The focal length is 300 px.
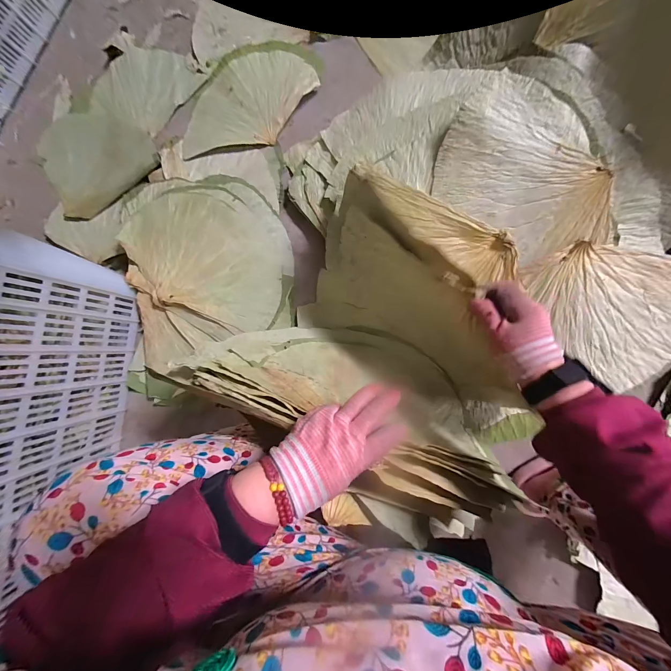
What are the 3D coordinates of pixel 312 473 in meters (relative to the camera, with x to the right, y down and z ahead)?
(-0.022, 0.129, 0.278)

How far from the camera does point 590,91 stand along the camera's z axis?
42.7cm

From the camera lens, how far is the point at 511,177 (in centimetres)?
45.3

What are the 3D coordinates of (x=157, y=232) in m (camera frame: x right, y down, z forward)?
(-0.377, -0.219, 0.632)

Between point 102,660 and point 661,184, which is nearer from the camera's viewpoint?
point 102,660

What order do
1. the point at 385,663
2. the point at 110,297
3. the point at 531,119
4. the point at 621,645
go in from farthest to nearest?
the point at 110,297 > the point at 531,119 > the point at 621,645 > the point at 385,663

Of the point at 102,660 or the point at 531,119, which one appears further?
the point at 531,119

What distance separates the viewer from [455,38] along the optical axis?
0.541 meters

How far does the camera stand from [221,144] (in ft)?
2.157

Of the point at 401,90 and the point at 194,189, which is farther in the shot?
the point at 194,189

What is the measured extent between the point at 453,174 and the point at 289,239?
329 millimetres

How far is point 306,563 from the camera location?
0.315 m

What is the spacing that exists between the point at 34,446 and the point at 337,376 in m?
0.519

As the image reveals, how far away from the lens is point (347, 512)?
41.1 centimetres

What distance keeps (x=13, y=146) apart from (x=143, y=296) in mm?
553

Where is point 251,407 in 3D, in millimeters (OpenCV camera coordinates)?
(-100, 85, 352)

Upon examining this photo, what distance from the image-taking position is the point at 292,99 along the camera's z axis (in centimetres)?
61.6

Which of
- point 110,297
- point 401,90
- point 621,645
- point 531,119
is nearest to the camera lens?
point 621,645

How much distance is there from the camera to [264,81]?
2.093ft

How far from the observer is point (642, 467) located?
0.242 meters

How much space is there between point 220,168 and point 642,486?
2.612ft

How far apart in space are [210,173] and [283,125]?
0.185 meters

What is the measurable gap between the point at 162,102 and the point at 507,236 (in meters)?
0.783
